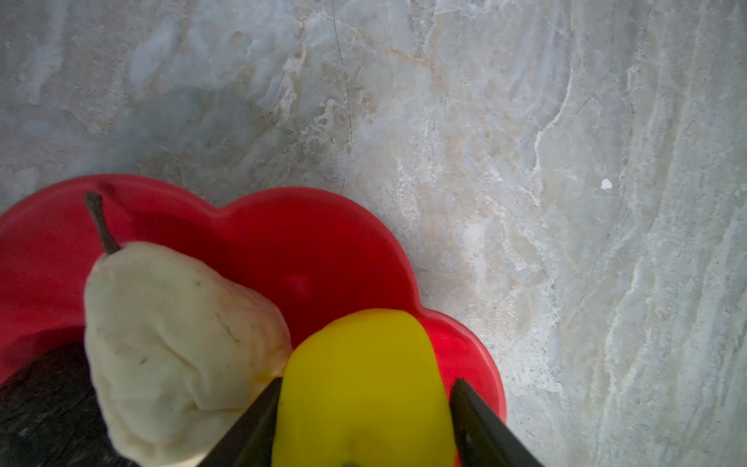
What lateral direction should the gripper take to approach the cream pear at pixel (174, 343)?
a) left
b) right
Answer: a
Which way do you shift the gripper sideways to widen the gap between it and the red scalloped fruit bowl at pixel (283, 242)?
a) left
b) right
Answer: b
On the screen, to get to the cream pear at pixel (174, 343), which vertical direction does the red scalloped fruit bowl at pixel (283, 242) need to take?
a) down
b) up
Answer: a
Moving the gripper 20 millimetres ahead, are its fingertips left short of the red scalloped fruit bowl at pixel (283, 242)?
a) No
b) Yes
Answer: b
